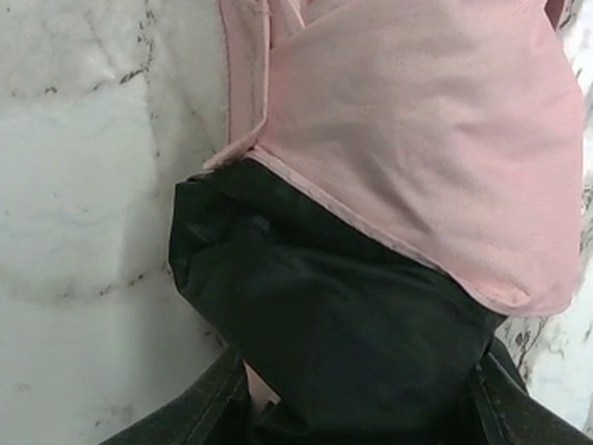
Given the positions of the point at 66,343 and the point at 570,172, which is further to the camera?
the point at 66,343

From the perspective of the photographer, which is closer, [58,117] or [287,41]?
[287,41]

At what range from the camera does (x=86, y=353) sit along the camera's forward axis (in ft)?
0.485

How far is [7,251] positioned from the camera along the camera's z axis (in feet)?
0.460

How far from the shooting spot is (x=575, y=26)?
0.161 metres

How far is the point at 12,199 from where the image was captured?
13.8cm

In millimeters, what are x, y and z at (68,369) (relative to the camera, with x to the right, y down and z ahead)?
(-49, 32, 147)

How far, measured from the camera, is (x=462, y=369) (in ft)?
0.342

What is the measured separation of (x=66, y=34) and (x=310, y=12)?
55 millimetres

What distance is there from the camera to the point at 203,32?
141 mm

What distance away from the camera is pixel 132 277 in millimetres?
147

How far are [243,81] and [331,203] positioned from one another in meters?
0.025

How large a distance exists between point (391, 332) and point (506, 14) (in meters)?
0.053

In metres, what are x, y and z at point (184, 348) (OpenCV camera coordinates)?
(-0.025, 0.028, 0.153)

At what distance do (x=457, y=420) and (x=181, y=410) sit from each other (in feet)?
0.139

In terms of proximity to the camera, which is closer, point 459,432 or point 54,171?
point 459,432

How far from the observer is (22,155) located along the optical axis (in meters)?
0.138

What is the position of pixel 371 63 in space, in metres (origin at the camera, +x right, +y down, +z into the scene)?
(0.012, -0.024, 0.102)

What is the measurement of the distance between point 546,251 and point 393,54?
1.68 inches

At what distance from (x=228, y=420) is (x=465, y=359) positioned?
0.039m

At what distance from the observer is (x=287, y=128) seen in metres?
0.107
